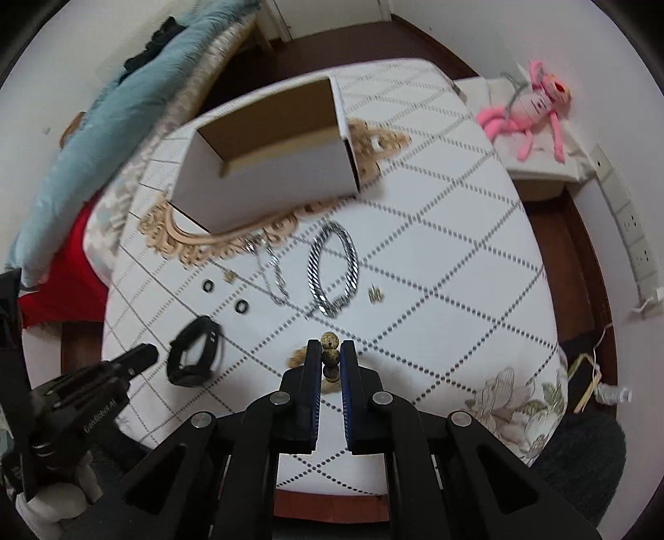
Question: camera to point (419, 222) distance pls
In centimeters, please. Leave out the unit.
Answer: 21.2

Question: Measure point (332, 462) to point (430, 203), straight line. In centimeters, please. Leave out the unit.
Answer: 24.0

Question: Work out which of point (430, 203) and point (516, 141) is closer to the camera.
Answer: point (430, 203)

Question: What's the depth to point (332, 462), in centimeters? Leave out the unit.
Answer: 17.1

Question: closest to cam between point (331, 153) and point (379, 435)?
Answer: point (379, 435)

